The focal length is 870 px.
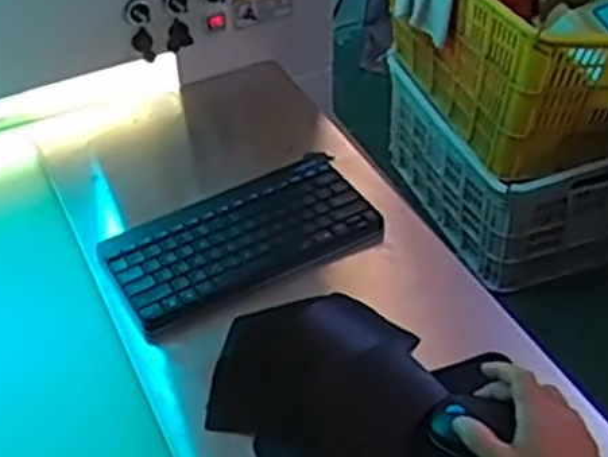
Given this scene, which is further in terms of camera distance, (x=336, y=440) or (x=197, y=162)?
(x=197, y=162)

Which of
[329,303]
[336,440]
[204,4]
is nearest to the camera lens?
[336,440]

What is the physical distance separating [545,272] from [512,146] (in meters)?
0.362

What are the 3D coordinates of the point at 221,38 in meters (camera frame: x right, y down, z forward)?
(-0.110, -0.250, 1.143)

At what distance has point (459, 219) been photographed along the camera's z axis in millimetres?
2074

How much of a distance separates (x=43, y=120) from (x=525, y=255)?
48.66 inches

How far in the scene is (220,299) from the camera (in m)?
0.856

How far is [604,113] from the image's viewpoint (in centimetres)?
181.1

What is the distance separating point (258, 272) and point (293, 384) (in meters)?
0.139

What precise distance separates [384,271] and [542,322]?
3.630 feet

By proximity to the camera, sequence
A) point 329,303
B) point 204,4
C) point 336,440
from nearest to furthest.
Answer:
point 336,440
point 329,303
point 204,4

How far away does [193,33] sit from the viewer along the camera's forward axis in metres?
1.115

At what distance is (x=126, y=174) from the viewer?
1.119 m

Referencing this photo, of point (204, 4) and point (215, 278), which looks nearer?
point (215, 278)

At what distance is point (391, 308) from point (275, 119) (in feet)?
1.462

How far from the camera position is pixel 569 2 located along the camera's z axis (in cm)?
204.1

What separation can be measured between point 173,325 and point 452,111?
125.3 cm

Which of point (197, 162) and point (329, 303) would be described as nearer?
point (329, 303)

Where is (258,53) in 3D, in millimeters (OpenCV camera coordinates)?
(-64, -239, 1187)

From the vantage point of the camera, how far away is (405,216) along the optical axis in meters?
0.960

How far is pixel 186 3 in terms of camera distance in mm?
1089

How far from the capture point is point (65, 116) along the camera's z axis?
110.7 centimetres

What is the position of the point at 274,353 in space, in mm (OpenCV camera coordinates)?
(-28, 116, 802)
